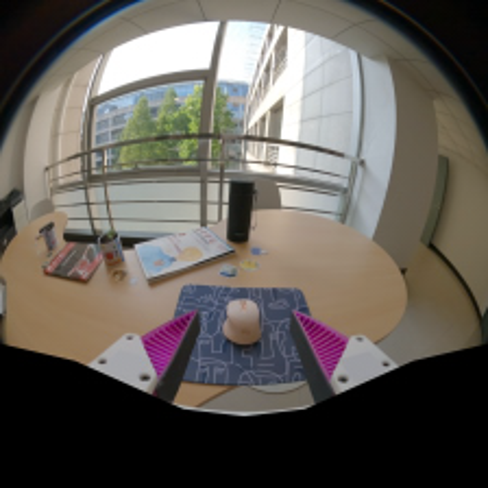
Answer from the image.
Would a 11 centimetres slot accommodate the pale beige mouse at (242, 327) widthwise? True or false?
true
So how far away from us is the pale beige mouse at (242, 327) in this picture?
12.8 inches
